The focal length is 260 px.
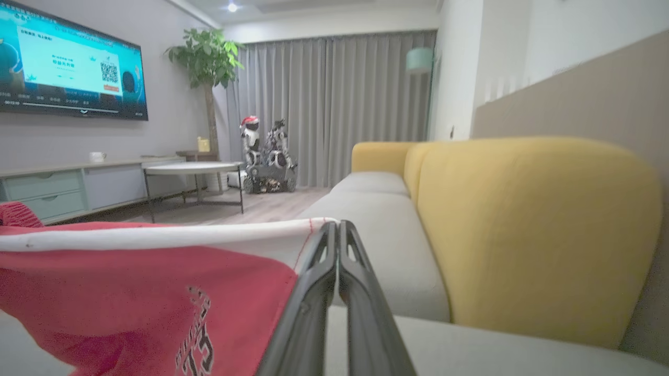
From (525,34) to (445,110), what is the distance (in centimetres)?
99.3

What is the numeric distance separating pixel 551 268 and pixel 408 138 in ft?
11.140

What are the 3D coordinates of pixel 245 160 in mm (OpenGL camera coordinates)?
(-1299, 713, -3729)

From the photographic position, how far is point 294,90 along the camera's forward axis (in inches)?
148.15

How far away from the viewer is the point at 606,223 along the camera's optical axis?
418mm

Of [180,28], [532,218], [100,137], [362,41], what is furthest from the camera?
[362,41]

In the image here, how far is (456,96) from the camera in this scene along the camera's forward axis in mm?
2038

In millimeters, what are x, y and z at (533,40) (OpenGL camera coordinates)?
(1134, 960, -1408)

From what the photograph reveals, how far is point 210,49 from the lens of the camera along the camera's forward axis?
298.2cm

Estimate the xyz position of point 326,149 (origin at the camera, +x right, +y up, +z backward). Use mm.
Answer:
(-127, 901, -3856)

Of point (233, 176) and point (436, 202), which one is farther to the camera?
point (233, 176)

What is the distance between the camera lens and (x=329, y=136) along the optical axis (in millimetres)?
3806

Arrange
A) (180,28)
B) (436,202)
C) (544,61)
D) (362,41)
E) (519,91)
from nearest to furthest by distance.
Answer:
1. (436,202)
2. (519,91)
3. (544,61)
4. (180,28)
5. (362,41)

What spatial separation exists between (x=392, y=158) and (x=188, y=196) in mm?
2419

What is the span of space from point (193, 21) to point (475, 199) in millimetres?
4148

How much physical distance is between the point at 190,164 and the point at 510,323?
252.4 cm

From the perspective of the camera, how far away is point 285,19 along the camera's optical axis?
11.602 ft

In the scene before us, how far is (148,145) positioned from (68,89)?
880mm

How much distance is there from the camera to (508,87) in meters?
1.502

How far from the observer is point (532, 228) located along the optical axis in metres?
0.449

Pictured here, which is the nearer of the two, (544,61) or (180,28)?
(544,61)

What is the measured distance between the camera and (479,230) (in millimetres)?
514

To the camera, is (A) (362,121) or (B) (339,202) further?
(A) (362,121)
